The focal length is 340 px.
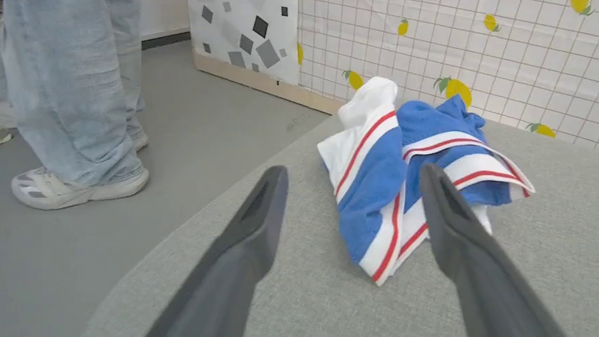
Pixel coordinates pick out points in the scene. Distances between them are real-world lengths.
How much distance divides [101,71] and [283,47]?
63.7 cm

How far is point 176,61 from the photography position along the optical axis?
1.554 metres

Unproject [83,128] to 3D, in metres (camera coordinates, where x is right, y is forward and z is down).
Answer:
(-0.415, 0.699, -0.078)

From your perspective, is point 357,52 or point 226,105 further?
point 226,105

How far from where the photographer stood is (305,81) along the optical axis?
117.0 cm

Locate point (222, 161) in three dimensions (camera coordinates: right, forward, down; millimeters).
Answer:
(-209, 965, -20)

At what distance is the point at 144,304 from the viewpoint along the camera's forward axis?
0.229 metres

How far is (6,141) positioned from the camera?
3.366 feet

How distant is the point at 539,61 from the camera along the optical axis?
0.731 meters

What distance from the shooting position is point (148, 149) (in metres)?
1.009

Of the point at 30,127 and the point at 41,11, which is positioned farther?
the point at 30,127

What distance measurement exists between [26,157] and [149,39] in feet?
2.899

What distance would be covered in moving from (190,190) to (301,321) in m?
0.704

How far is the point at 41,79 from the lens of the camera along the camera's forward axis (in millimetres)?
621

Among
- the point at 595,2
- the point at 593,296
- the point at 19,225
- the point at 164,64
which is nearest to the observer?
the point at 593,296

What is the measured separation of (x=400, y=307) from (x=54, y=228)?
0.797 metres

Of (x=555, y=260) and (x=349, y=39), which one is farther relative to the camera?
(x=349, y=39)

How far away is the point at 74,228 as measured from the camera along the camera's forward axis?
0.772 metres

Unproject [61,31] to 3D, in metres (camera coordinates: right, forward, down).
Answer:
(-0.381, 0.572, -0.222)

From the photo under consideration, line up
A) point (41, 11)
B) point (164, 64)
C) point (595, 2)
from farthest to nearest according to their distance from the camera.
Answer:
1. point (164, 64)
2. point (595, 2)
3. point (41, 11)

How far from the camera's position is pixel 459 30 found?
0.806 metres

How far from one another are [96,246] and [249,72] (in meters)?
0.801

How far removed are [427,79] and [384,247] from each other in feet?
2.666
